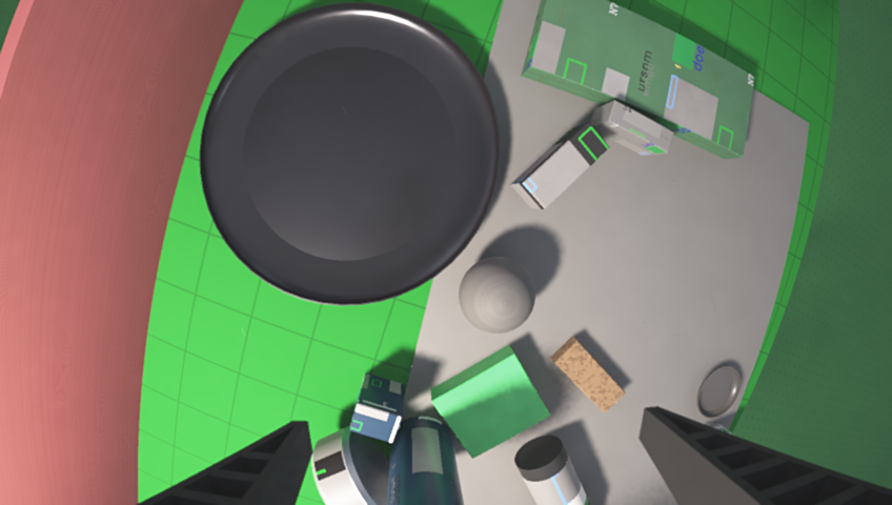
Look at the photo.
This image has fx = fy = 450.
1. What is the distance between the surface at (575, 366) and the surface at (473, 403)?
About 9.1 cm
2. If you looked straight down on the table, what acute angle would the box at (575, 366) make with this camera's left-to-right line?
About 46 degrees
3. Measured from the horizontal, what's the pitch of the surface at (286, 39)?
About 19 degrees
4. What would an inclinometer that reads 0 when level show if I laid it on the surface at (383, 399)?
About 90 degrees
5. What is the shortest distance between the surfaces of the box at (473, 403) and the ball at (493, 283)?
About 2.3 cm
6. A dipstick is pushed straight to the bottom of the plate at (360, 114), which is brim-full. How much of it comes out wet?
About 1.5 cm
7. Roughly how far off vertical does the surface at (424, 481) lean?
About 0 degrees
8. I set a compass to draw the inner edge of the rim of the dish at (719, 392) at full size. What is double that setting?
About 5.5 cm
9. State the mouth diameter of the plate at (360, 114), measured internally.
About 23.2 cm
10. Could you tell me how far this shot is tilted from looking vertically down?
About 8 degrees
